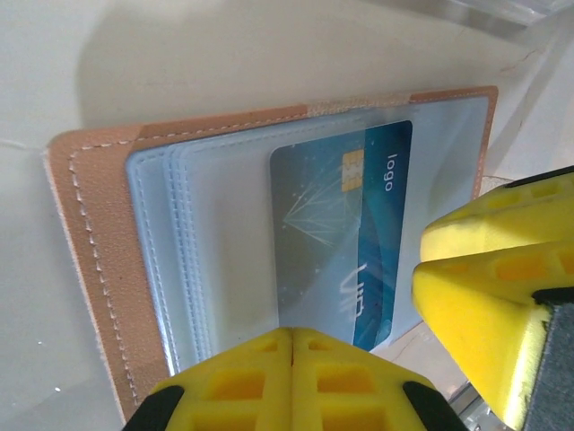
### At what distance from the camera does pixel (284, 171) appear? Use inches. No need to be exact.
3 in

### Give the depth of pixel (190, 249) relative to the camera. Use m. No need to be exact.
0.07 m

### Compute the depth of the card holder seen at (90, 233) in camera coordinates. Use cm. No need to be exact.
6 cm

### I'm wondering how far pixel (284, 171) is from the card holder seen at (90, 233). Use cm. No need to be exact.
4 cm

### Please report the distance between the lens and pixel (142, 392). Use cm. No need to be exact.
8 cm

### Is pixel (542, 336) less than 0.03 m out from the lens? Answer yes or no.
no

